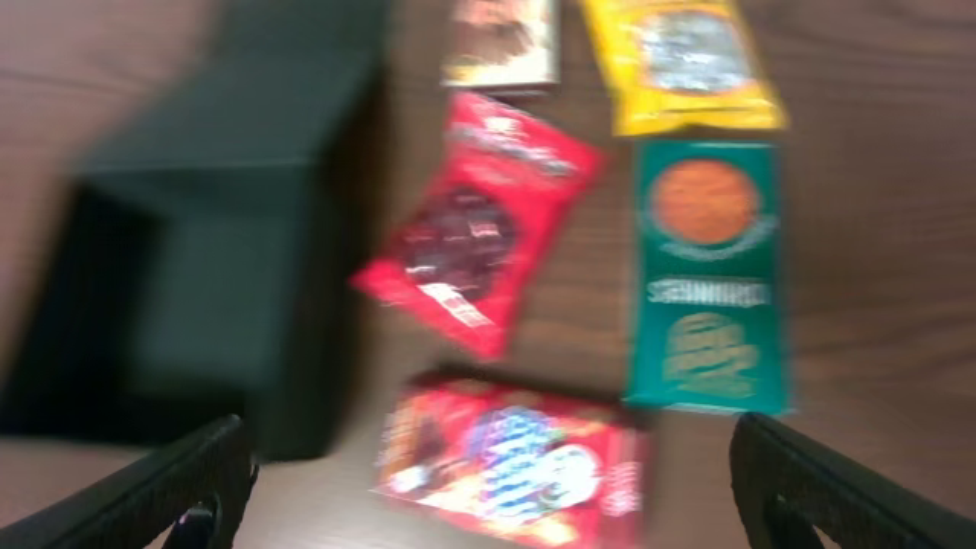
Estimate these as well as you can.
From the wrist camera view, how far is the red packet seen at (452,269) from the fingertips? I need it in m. 0.23 m
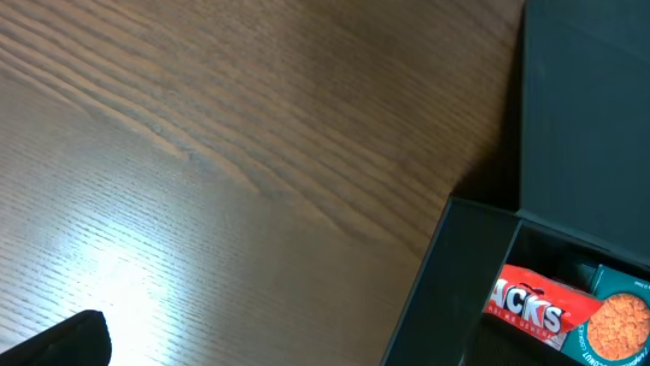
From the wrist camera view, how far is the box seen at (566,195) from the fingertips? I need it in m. 0.25 m
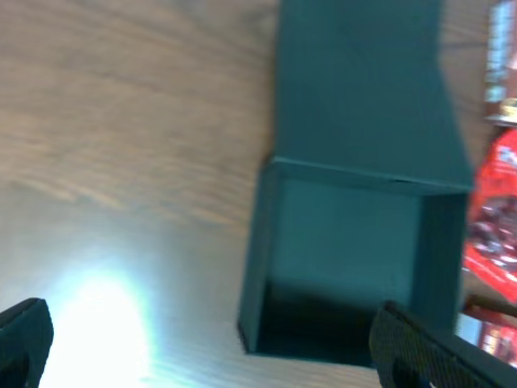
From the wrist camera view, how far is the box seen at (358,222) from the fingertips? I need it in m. 0.36 m
